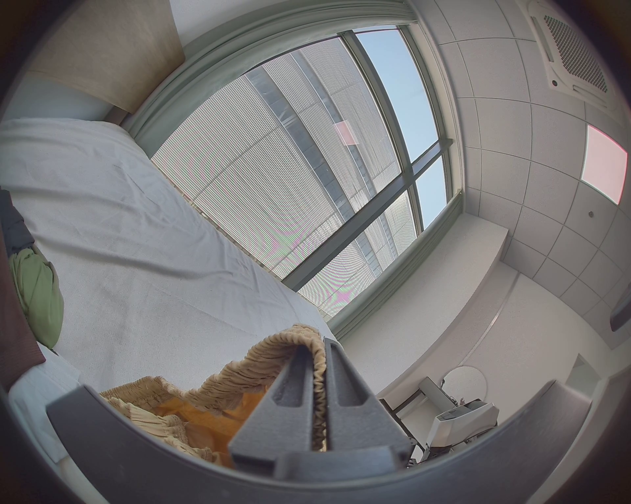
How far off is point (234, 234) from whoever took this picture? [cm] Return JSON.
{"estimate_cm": 110.7}
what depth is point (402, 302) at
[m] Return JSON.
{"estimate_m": 1.905}
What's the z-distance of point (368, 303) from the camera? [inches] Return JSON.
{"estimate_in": 71.7}
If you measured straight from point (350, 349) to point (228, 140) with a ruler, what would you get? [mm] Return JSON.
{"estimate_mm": 2281}
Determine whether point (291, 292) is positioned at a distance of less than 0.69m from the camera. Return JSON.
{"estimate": false}
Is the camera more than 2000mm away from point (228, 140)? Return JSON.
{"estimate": false}
